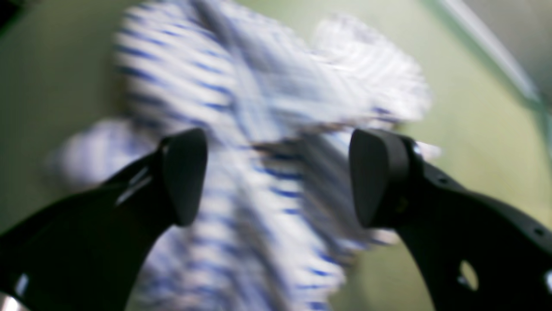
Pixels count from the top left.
How far into the scene is pixel 449,141, counting from the camera? Report lengths in cm.
39.3 centimetres
Find the distance between pixel 422,232 and the camera. Report lengths in cm.
7.4 centimetres
dist pixel 176,295 to pixel 449,141? Report lengths in cm.
44.5 centimetres
Not the pixel distance, the real one: how far is pixel 168,59 from pixel 110,122? Report lengths in cm.
8.3 centimetres
Next, the distance between pixel 34,210 and pixel 47,47. Report lengths in cm.
15.3 centimetres
